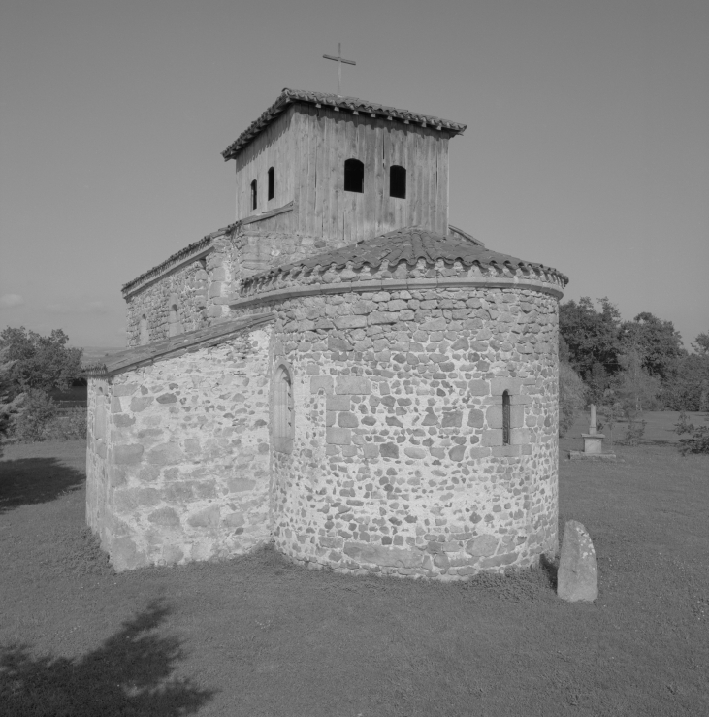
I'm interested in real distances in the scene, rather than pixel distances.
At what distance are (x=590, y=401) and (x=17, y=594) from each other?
40.3 meters

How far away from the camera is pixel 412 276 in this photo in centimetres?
994

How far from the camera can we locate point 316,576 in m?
10.2

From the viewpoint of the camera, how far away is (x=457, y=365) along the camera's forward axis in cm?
994

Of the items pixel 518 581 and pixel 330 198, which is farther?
pixel 330 198

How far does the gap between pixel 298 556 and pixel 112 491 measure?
3.24 metres

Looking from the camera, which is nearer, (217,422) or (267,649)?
(267,649)

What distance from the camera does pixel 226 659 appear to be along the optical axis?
298 inches

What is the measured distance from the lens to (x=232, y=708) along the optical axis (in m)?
6.56

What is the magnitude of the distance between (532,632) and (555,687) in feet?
4.38

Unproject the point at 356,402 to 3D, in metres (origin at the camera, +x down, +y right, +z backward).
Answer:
(0.70, 0.03, -10.20)

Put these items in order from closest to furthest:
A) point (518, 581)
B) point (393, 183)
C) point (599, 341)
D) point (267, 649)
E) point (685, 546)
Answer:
point (267, 649) → point (518, 581) → point (685, 546) → point (393, 183) → point (599, 341)

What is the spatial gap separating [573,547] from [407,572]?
99.0 inches

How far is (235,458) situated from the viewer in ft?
36.8

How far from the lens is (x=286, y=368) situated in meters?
11.1

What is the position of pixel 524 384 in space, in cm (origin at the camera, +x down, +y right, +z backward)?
(43, 278, -1043)

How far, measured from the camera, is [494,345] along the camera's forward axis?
33.1ft

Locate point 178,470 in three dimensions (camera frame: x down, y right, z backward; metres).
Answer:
(1.87, -2.95, -10.71)

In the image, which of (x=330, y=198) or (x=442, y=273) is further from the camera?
(x=330, y=198)

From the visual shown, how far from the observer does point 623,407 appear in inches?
1272

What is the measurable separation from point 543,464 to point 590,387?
4240 centimetres

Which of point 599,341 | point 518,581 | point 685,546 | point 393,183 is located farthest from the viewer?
point 599,341

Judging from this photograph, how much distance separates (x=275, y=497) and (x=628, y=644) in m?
5.96
